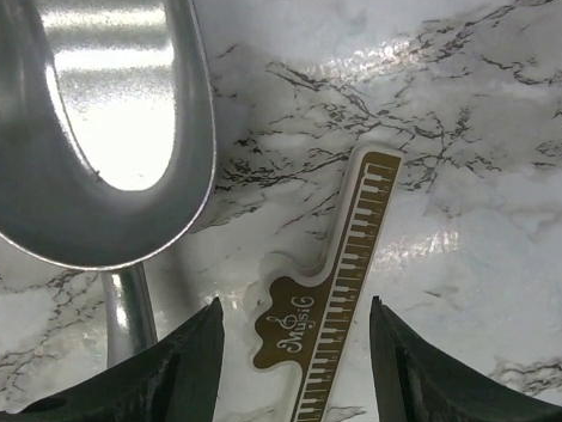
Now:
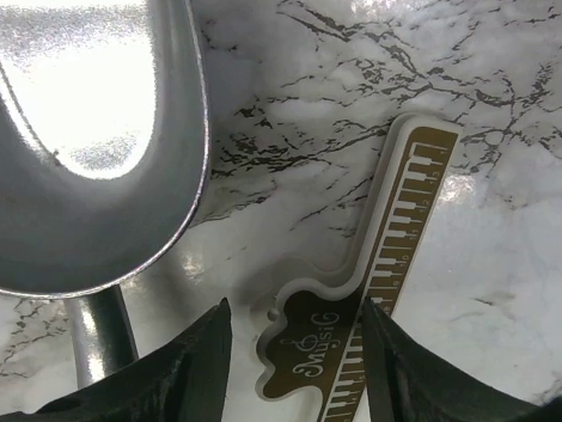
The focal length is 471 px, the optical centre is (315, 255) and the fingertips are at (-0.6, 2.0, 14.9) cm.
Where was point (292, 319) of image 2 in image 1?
[276, 299]
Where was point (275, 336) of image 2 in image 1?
[262, 313]
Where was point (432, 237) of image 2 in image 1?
[387, 239]
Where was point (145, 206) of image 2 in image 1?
[163, 209]
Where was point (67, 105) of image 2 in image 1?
[110, 136]
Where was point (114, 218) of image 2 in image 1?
[141, 219]
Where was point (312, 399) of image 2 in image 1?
[294, 374]
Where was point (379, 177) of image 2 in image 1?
[343, 190]
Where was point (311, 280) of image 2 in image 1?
[291, 269]
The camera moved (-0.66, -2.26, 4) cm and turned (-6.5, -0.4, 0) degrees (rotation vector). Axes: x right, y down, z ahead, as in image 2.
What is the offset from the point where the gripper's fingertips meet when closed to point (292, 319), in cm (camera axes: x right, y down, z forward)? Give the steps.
In image 1: (276, 299)
Lens distortion: small
With the camera's turn undone = (276, 299) rotated by (6.5, 0.4, 0) degrees = (279, 245)
Parallax in y = 245 - 319 = -74 px
Pixels from centre = 245 - 255 = -10 px
Depth = (focal length * move down - pixels from centre * move ahead) / parallax = (471 * (-2.26) - (-10) * 4) / (-74) = (-1064.46 - (-40)) / (-74) = -1024.46 / (-74) = 13.8 cm
Right of the camera = (x - centre x) * depth / focal length = (292 - 315) * 13.8 / 471 = -0.7 cm
Down from the camera = (y - centre y) * depth / focal length = (319 - 255) * 13.8 / 471 = 1.9 cm
From the fingertips = (right, down, depth) - fingertips = (-0.7, 1.9, 13.8) - (-0.6, 2.0, 14.9) = (-0.1, -0.1, -1.1) cm
Between the fingers? yes
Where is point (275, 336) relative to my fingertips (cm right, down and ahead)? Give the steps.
In image 1: (262, 313)
Lens distortion: small
With the camera's turn undone = (262, 313) rotated by (6.5, 0.4, 0) degrees = (266, 259)
Parallax in y = 259 - 336 = -77 px
Pixels from centre = 259 - 255 = 4 px
Depth = (focal length * move down - pixels from centre * move ahead) / parallax = (471 * (-2.26) - 4 * 4) / (-77) = (-1064.46 - 16) / (-77) = -1080.46 / (-77) = 14.0 cm
Right of the camera = (x - centre x) * depth / focal length = (275 - 315) * 14.0 / 471 = -1.2 cm
Down from the camera = (y - centre y) * depth / focal length = (336 - 255) * 14.0 / 471 = 2.4 cm
From the fingertips = (right, down, depth) - fingertips = (-1.2, 2.4, 14.0) - (-0.6, 2.0, 14.9) = (-0.6, 0.4, -0.9) cm
Between the fingers? yes
